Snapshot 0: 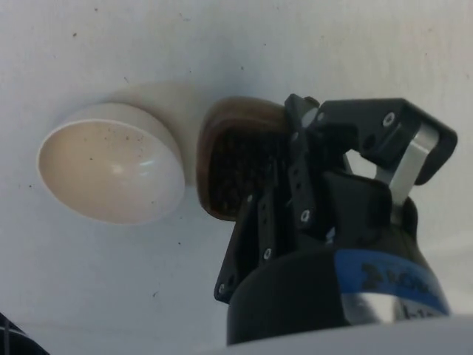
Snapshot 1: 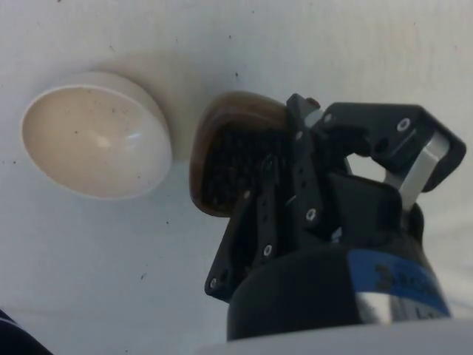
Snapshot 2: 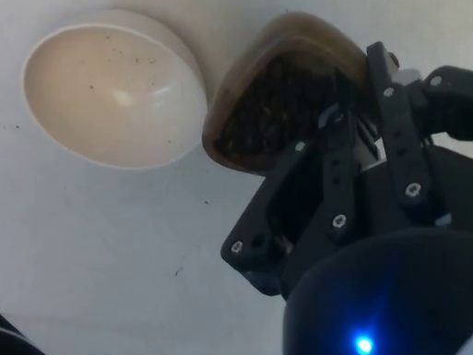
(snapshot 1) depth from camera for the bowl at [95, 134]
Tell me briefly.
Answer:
Relative to the camera, the bowl at [95, 134] sits at a depth of 415 mm.
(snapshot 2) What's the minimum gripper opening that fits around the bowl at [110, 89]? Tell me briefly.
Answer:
From the image, the width of the bowl at [110, 89] is estimated at 117 mm.
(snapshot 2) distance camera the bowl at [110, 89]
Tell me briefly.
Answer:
Relative to the camera, the bowl at [110, 89] sits at a depth of 420 mm.
